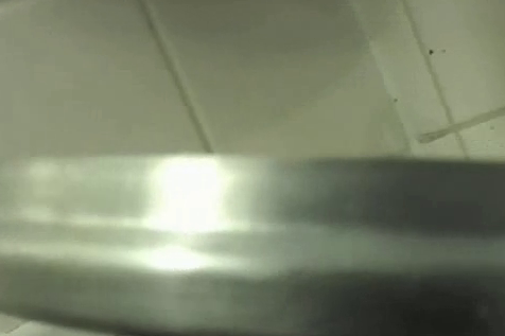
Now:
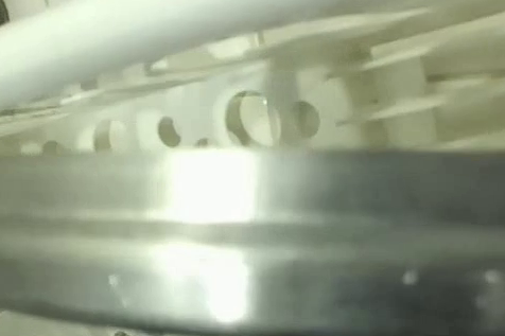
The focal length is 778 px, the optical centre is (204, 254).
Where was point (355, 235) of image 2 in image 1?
moved
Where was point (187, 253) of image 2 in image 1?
moved
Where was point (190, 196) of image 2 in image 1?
moved
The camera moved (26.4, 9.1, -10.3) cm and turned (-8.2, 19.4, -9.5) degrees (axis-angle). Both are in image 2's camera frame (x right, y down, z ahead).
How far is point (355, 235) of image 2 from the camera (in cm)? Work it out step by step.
In image 1: it moved, so can't triangulate
Depth by eye ≈ 9.3 cm
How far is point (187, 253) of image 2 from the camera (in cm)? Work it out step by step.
In image 1: it moved, so can't triangulate
Depth by eye ≈ 10.0 cm
